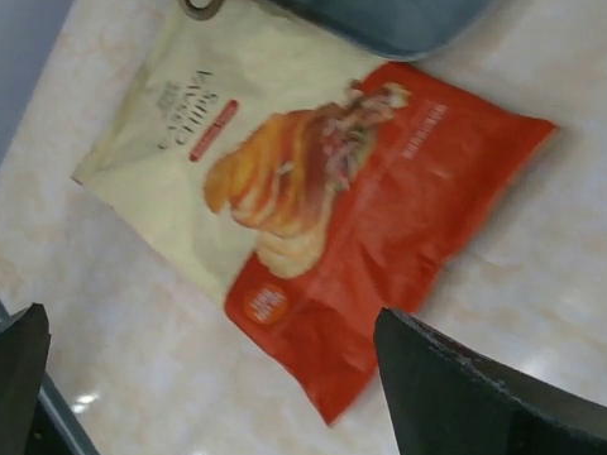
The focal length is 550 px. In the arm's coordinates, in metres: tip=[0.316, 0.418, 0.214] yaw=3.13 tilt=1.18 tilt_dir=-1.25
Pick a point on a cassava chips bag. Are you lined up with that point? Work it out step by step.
Cassava chips bag: pixel (306, 168)
Going straight down, the gripper lands at: (437, 336)
Gap right in the image: about -0.062 m
Gap up in the image: about 0.101 m
Image right, in the arm's axes = (cos(yaw), sin(yaw)) = (cos(3.13), sin(3.13)) = (-1.000, 0.012)
Image up, in the arm's axes = (-sin(yaw), cos(yaw)) = (-0.012, -1.000)
Move = gap right * image right + gap up * image up = -0.062 * (-1.000, 0.012) + 0.101 * (-0.012, -1.000) = (0.061, -0.102) m
New position = tip + move = (0.316, 0.418) + (0.061, -0.102) = (0.377, 0.316) m
Distance to move = sqrt(0.061^2 + (-0.102)^2) = 0.119 m
Lined up (within 0.02 m)? 0.119 >= 0.02, so no
